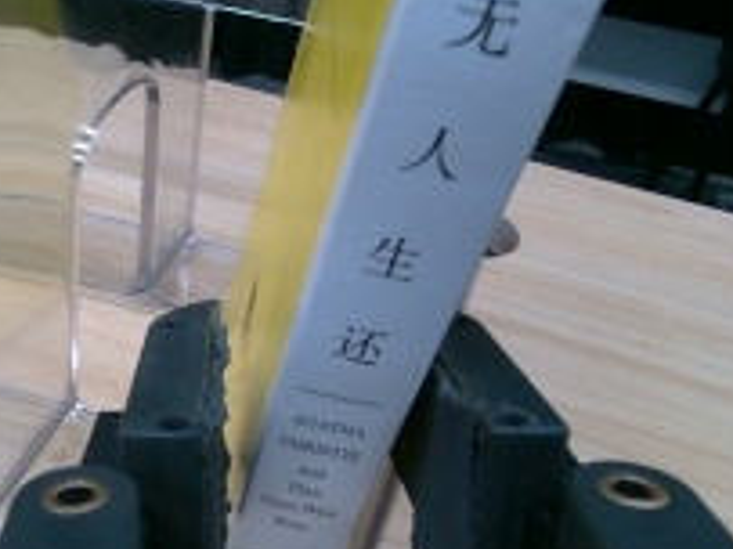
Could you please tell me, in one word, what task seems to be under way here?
Grasping
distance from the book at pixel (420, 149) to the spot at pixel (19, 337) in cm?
12.6 centimetres
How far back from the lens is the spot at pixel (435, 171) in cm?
6.7 centimetres
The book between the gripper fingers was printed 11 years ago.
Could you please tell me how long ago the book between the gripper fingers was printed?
11 years ago
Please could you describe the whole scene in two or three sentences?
A book with Chinese characters and smaller English text on its pale spine stands tilted between two dark gripper fingers. To the left are clear, transparent panels, and beneath everything is a light wood-grain surface. The background at the top is mostly dark.
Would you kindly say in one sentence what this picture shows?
A dark two-fingered gripper is around a book with a pale spine and a yellow side, above a light wooden surface.
